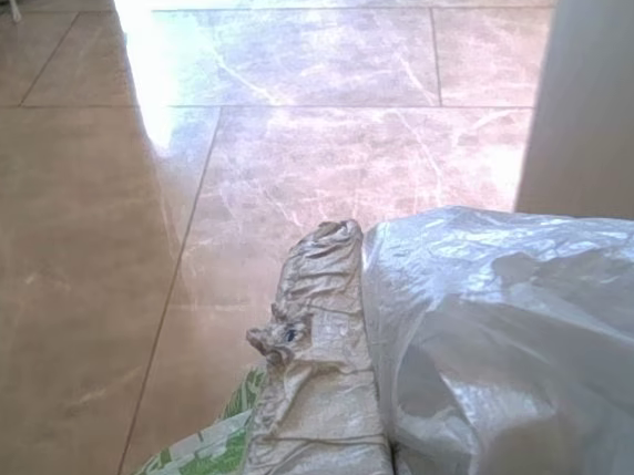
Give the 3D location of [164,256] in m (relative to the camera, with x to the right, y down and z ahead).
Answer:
(-0.232, 0.030, 1.078)

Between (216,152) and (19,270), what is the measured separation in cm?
39.4

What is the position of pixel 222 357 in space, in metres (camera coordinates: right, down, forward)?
(-0.126, 0.159, 0.932)

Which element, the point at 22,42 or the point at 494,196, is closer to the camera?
the point at 494,196

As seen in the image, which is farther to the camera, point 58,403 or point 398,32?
point 398,32

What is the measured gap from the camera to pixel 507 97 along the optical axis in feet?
4.528

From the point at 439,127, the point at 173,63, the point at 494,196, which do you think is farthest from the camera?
the point at 173,63

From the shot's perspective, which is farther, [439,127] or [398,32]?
[398,32]

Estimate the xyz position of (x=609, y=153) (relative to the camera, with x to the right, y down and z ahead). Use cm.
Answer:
(11.4, -3.3, 28.5)

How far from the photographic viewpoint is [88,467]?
0.814 metres

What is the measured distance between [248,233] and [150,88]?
499 mm

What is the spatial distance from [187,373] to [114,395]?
0.095 meters

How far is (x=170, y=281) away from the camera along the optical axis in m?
1.037

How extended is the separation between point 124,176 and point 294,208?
307 mm

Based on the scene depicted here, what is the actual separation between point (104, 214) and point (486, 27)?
3.058ft

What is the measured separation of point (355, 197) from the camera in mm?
1171

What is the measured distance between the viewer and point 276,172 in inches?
48.34

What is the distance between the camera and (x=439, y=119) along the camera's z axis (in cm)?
133.0

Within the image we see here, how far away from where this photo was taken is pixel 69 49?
5.171ft

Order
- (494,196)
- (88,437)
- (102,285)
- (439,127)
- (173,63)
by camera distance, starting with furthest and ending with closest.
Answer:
(173,63), (439,127), (494,196), (102,285), (88,437)

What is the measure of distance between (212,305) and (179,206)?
0.231 meters

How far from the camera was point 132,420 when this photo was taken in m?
0.863

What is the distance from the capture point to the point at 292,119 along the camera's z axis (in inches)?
52.88
